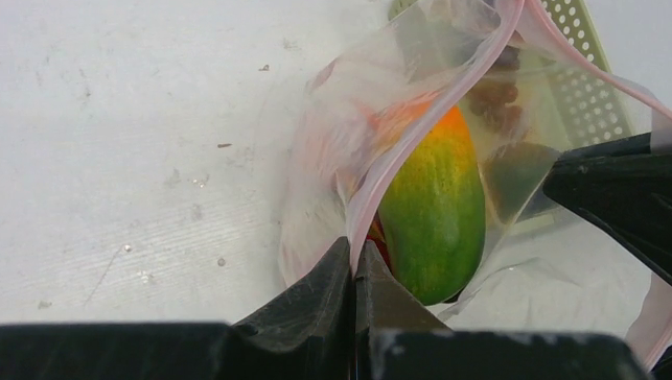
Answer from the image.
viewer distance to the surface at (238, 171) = 0.436 meters
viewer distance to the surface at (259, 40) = 0.473 meters
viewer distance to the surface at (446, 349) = 0.031 meters
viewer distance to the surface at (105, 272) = 0.390 meters
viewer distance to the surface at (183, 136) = 0.432 meters
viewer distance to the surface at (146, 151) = 0.421 meters
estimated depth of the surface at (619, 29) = 0.610 meters
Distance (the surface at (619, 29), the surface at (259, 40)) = 0.504 meters
